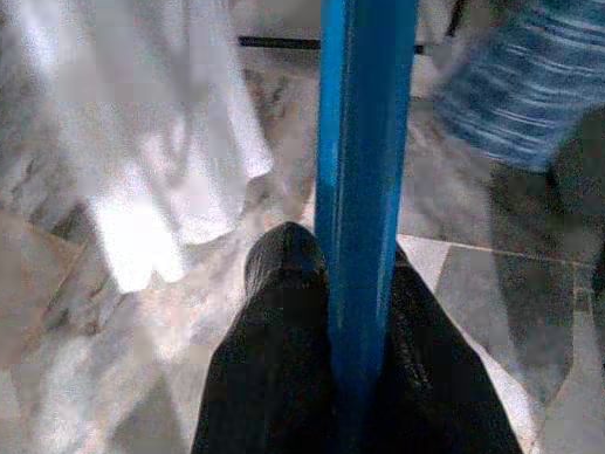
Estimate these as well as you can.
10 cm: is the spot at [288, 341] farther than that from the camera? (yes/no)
No.
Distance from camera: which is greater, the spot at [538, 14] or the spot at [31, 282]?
I think the spot at [31, 282].
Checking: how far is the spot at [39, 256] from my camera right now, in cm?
Estimated at 74.5 cm.
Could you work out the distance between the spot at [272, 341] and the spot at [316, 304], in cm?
The distance is about 1.0 cm.
